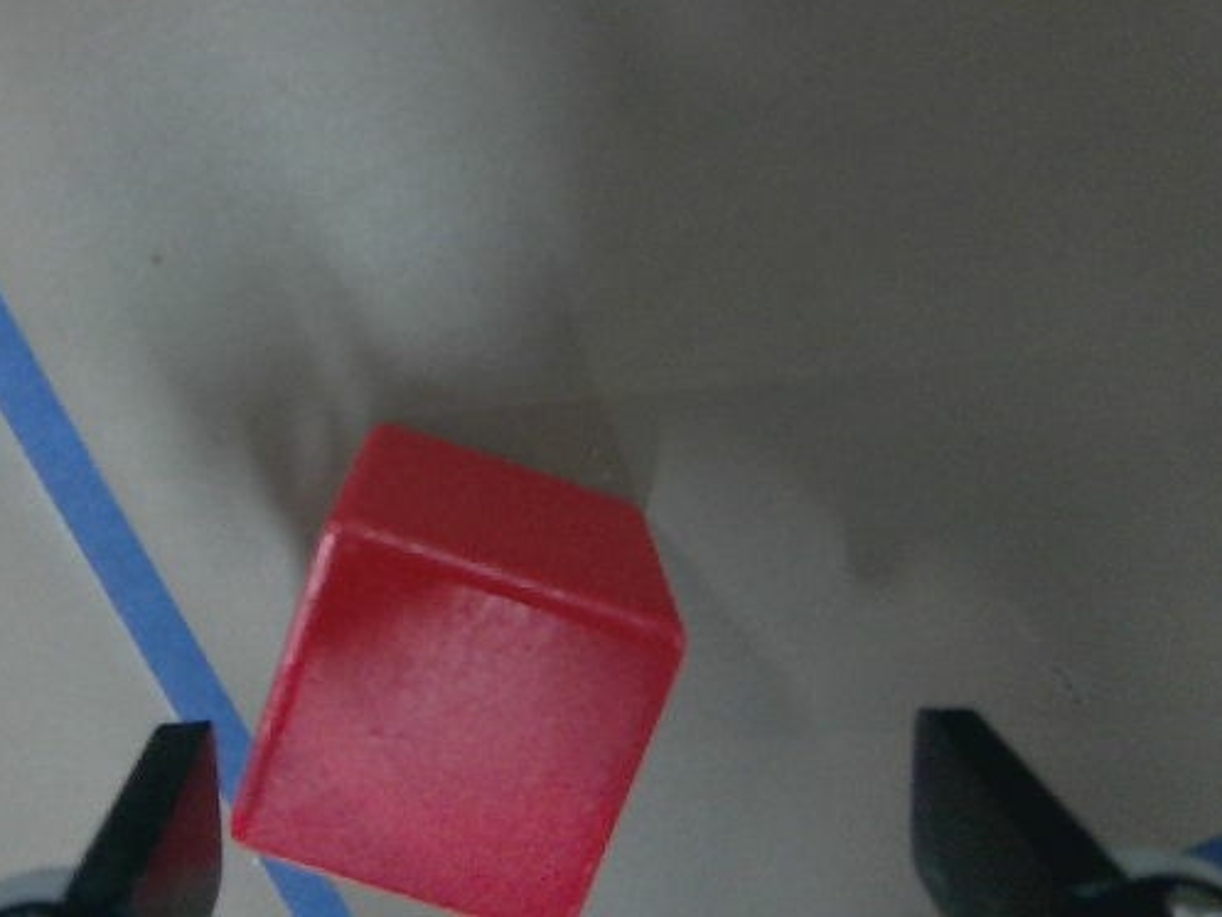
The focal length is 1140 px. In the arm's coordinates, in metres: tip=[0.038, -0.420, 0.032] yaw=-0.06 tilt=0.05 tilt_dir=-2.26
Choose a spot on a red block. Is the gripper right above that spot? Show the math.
Red block: pixel (480, 660)
Where the gripper would land: (557, 740)
Error right in the picture ≈ -0.010 m
Error up in the picture ≈ 0.017 m
Picture right, in the arm's axes = (cos(yaw), sin(yaw)) = (cos(-0.06), sin(-0.06)) = (0.998, -0.060)
Picture up, in the arm's axes = (-sin(yaw), cos(yaw)) = (0.060, 0.998)
Move = error right × picture right + error up × picture up = -0.010 × (0.998, -0.060) + 0.017 × (0.060, 0.998) = (-0.009, 0.018) m
Target = tip + move = (0.038, -0.420) + (-0.009, 0.018) = (0.029, -0.402) m
Length of the move = √((-0.009)² + 0.018²) = 0.02012 m
Lined up (within 0.02 m)? 0.02012 ≥ 0.02, so no
